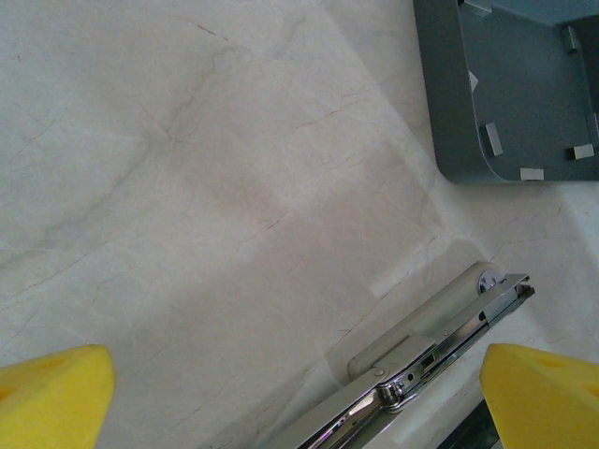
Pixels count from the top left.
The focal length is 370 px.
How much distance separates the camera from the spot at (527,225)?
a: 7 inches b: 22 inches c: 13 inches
c
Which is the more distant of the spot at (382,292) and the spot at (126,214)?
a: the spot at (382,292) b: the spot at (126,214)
a
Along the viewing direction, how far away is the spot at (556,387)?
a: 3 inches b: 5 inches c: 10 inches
a
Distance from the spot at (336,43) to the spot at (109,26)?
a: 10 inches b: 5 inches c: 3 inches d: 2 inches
b
